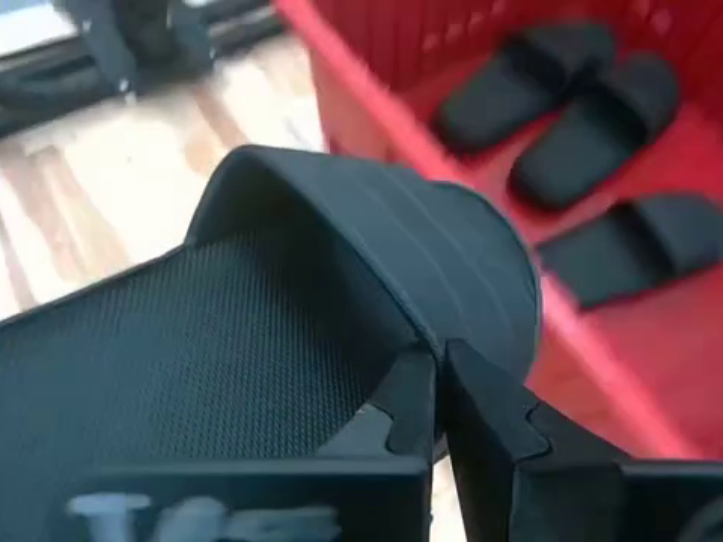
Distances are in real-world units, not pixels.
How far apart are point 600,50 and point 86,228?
59.4cm

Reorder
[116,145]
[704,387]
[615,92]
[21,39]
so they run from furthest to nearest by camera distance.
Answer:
[21,39] → [116,145] → [615,92] → [704,387]

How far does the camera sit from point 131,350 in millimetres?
132

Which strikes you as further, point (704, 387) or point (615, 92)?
point (615, 92)

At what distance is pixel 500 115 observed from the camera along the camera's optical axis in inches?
21.13

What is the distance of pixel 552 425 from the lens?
65 mm

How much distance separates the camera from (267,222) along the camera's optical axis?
0.159 m

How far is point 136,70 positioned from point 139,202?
162 mm

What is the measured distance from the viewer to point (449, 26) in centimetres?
52.9

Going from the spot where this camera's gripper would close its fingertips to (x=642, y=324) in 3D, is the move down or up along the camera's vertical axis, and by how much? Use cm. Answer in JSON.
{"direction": "down", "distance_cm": 3.4}

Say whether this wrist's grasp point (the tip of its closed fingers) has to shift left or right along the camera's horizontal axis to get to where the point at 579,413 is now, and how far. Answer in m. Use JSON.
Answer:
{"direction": "right", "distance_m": 0.128}

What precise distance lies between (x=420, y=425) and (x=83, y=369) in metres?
0.100

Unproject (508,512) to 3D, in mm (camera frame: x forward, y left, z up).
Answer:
(62, -19, -31)

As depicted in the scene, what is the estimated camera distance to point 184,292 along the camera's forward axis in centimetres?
14.4

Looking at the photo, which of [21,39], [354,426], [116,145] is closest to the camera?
[354,426]

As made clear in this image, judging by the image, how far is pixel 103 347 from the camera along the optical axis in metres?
0.131

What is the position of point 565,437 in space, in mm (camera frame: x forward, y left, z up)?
(62, -27, -22)

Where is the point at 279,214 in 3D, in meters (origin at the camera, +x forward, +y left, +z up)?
(0.159, 0.026, 0.018)

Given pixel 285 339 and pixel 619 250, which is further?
pixel 619 250

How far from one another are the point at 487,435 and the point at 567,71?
547 mm

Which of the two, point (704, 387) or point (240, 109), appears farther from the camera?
point (240, 109)

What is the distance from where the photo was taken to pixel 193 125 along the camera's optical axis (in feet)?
1.841

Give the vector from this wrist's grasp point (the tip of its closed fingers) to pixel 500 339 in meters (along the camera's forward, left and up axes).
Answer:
(0.029, -0.022, -0.001)

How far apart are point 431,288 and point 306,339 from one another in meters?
0.043

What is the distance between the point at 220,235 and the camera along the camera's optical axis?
0.507 feet

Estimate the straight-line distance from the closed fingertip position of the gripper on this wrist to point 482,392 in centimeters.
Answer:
3.1

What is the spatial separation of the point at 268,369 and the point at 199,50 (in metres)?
0.542
